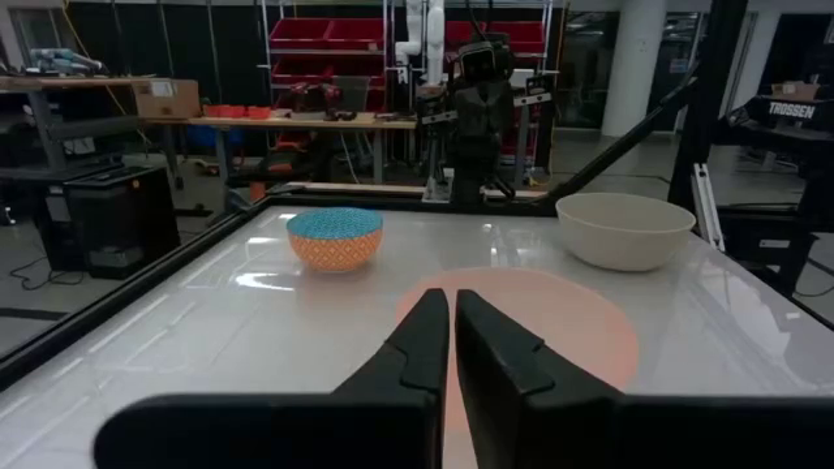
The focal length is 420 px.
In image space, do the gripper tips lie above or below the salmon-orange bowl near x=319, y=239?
below

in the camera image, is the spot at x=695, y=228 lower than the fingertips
no

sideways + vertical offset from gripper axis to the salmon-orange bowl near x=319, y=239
131mm to the left and 117mm down

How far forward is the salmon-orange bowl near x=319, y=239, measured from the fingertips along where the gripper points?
377mm

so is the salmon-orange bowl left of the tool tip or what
yes

